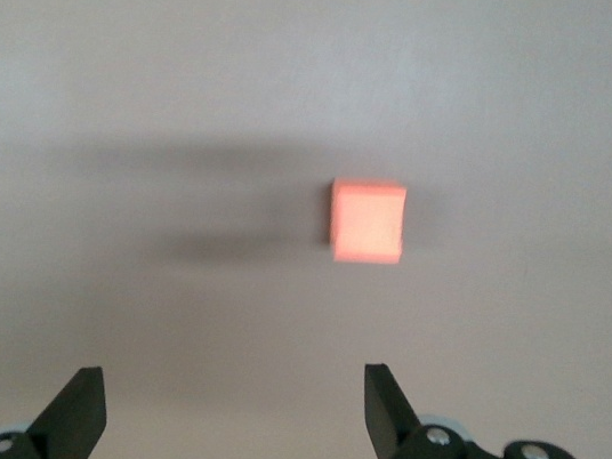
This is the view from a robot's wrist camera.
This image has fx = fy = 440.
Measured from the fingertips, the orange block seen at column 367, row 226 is 27.0 cm away.
